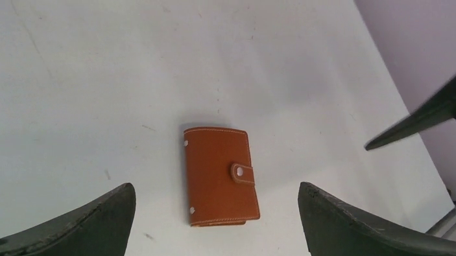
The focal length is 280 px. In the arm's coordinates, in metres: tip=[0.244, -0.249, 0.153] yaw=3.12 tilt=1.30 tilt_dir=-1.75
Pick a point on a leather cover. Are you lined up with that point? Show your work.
Leather cover: pixel (220, 174)
Where the gripper would land if it went straight down: (146, 224)
Error right in the picture: about 0.067 m
Error up in the picture: about 0.051 m
Picture right, in the arm's axes = (cos(yaw), sin(yaw)) = (cos(3.12), sin(3.12)) = (-1.000, 0.022)
Picture up, in the arm's axes = (-sin(yaw), cos(yaw)) = (-0.022, -1.000)
Move = error right * picture right + error up * picture up = 0.067 * (-1.000, 0.022) + 0.051 * (-0.022, -1.000) = (-0.068, -0.050) m
New position = tip + move = (0.244, -0.249) + (-0.068, -0.050) = (0.176, -0.299) m
Length of the move = sqrt((-0.068)^2 + (-0.050)^2) = 0.084 m
Lined up (within 0.02 m)? 0.084 >= 0.02, so no
